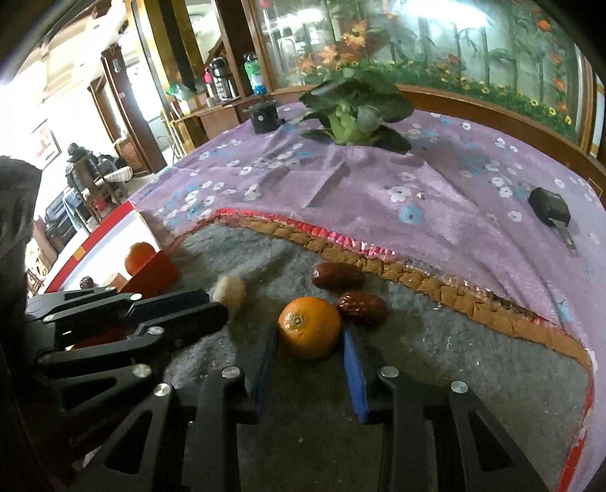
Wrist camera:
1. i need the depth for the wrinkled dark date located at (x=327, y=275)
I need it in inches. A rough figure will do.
Around 5 inches
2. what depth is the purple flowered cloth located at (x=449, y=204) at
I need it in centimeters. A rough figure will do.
Around 17 centimeters
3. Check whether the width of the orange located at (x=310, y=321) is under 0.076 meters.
Yes
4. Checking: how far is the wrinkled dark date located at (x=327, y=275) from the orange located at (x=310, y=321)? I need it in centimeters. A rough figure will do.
Around 4 centimeters
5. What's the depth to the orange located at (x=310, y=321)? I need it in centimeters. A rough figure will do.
Around 11 centimeters
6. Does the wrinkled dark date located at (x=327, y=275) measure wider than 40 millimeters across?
No
